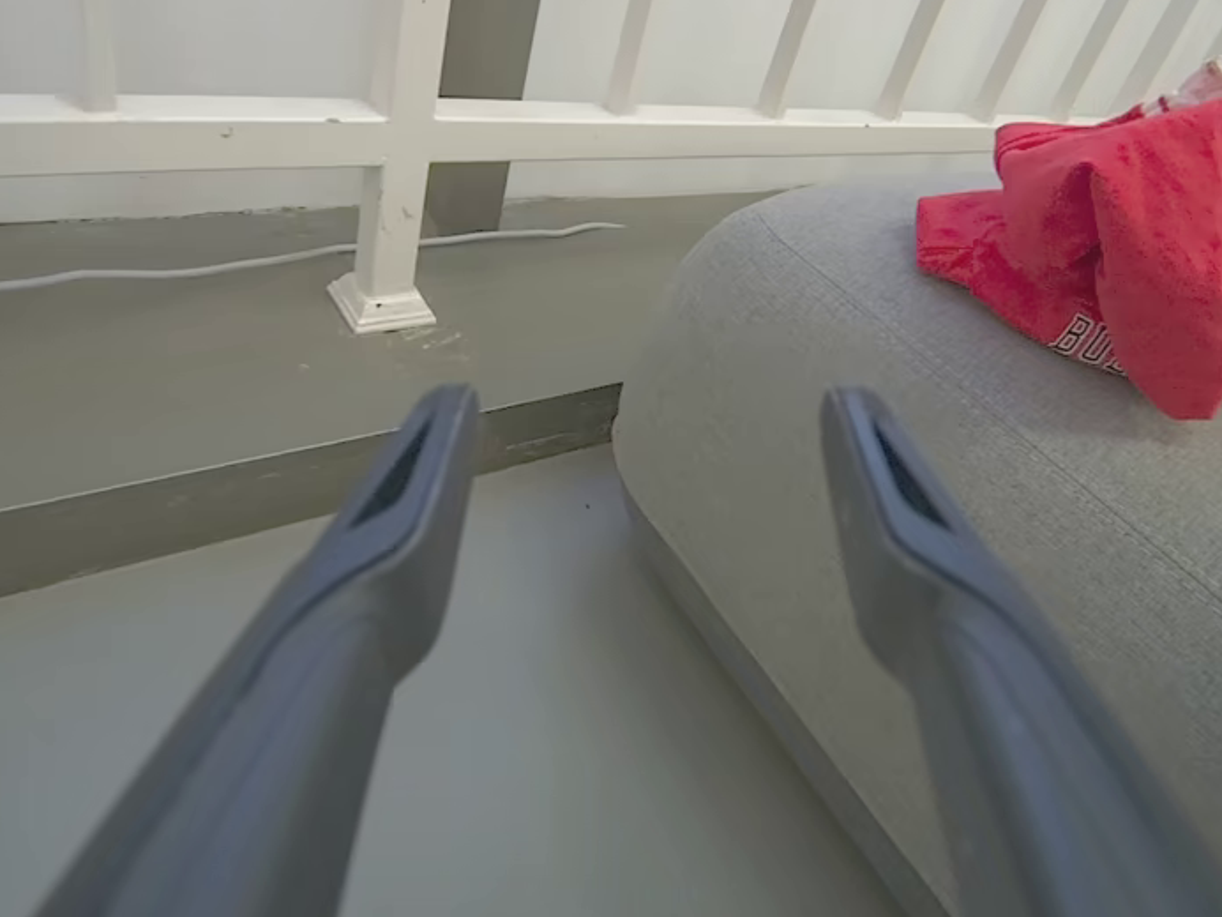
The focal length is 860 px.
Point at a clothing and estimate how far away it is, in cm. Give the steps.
Pixel: (1164, 223)
Opposite edges: (1104, 122), (1197, 417)
Apparent size = √((1197 − 1104)² + (417 − 122)²) = 309 px
True size ≈ 13.5 cm
Distance from the camera = focal length × true size / apparent size = 860 × 13.5 / 309 = 37.6 cm
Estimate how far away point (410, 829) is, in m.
0.490
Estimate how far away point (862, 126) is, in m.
0.962
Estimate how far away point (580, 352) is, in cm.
78.5
